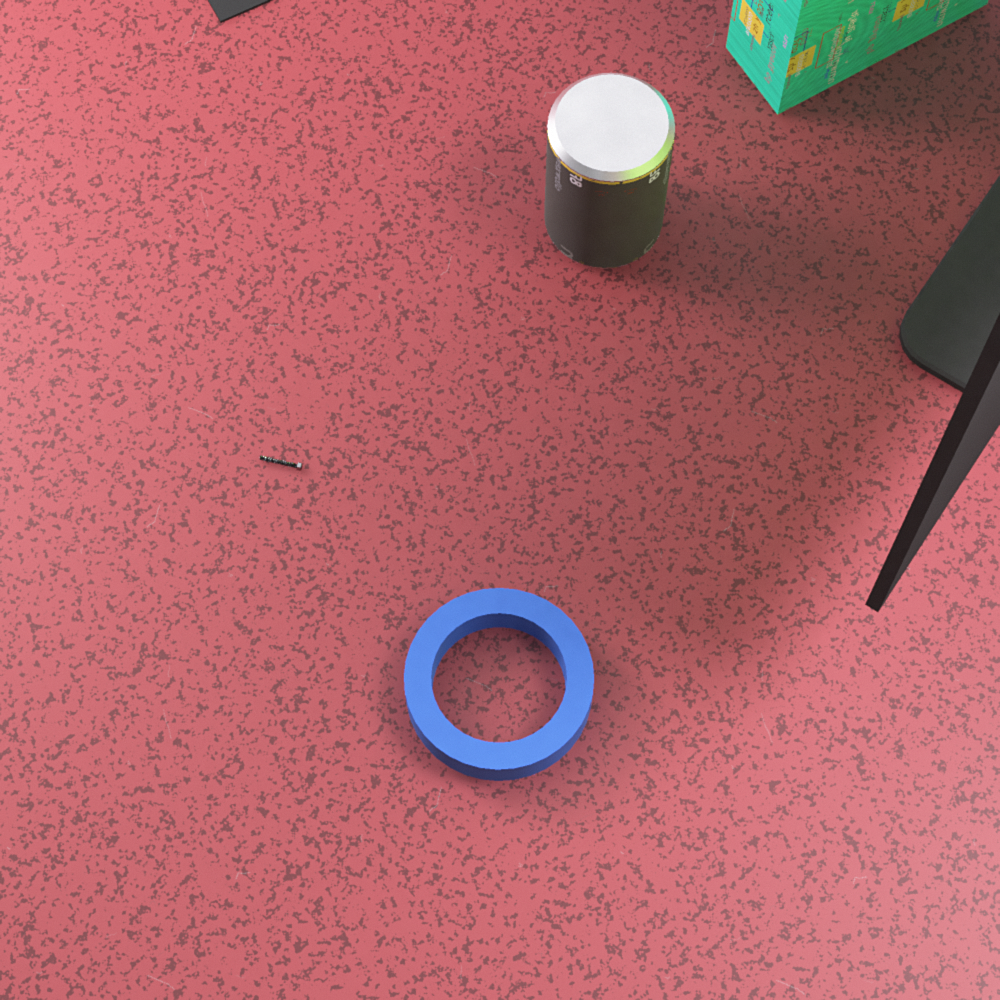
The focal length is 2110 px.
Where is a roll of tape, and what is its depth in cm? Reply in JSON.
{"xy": [494, 615], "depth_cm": 119.8}
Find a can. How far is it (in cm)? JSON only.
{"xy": [607, 169], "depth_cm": 120.8}
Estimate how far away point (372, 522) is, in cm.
124.2
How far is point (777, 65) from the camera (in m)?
1.315
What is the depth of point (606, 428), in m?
1.266
